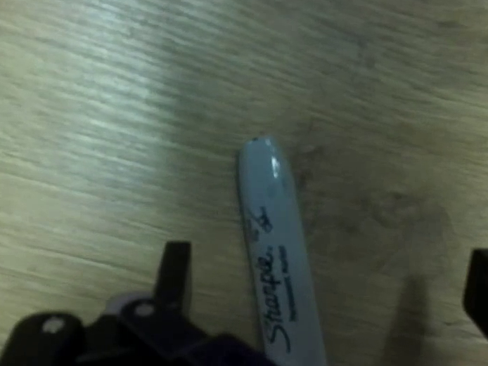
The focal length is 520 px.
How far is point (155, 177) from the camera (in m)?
0.186
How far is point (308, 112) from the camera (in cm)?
19.4
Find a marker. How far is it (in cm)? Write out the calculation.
Location: (278, 258)
Edges: (249, 264), (307, 254)
Size in pixels = √((307 - 249)² + (264 - 254)²) = 59 px
Actual size ≈ 2.1 cm
Distance = focal length · actual size / size in pixels = 520 · 2.1 / 59 = 18.5 cm
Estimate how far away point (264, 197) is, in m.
0.179
